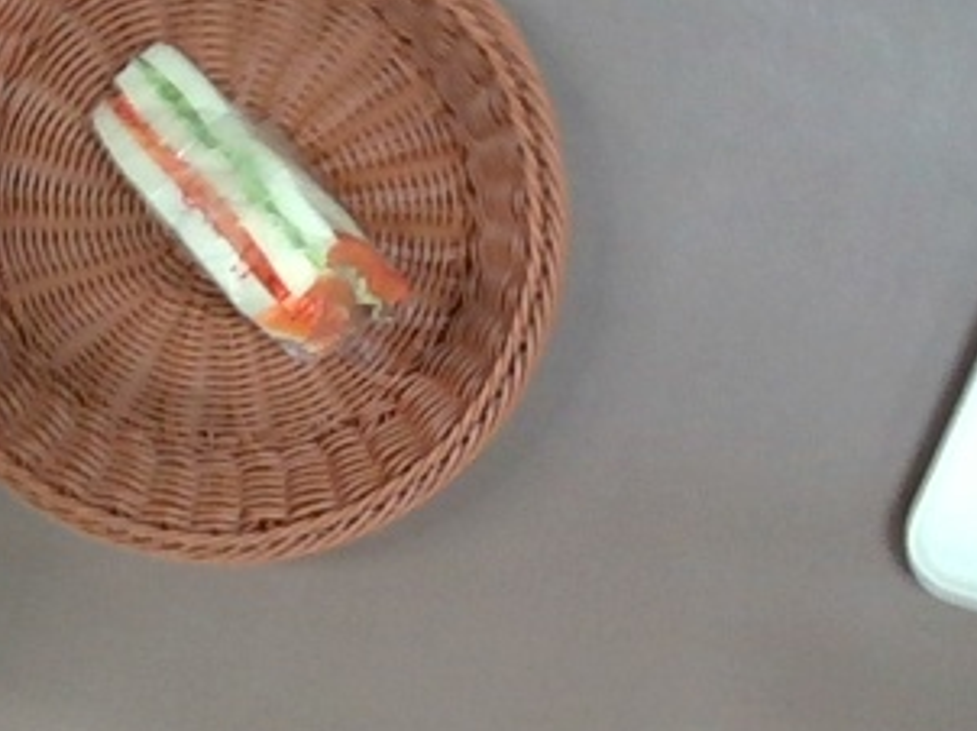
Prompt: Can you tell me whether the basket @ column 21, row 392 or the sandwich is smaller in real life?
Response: The sandwich

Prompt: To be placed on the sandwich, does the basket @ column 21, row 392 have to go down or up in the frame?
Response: Up

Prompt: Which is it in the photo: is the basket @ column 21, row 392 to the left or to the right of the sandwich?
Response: Left

